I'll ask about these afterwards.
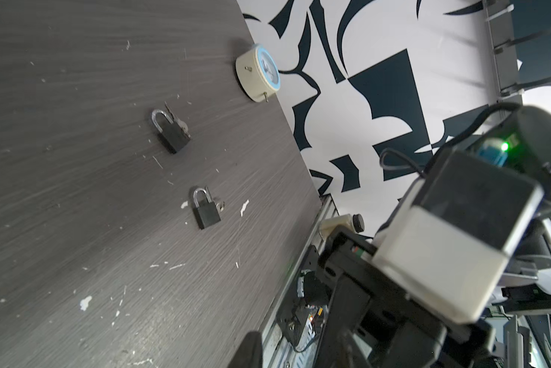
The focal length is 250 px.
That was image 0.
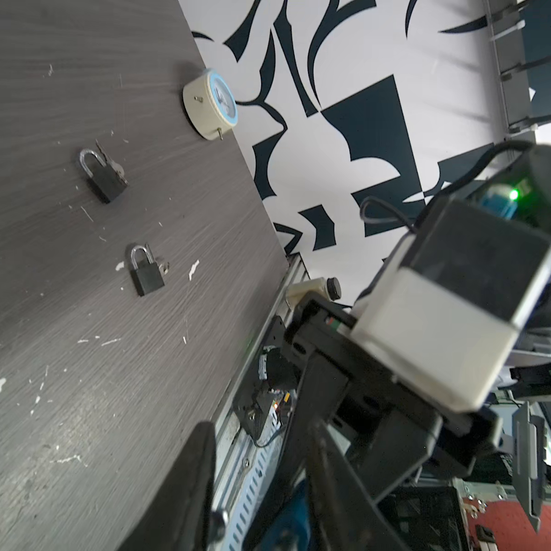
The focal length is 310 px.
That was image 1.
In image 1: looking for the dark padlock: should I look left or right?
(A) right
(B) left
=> (B)
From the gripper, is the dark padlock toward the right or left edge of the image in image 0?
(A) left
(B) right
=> (A)
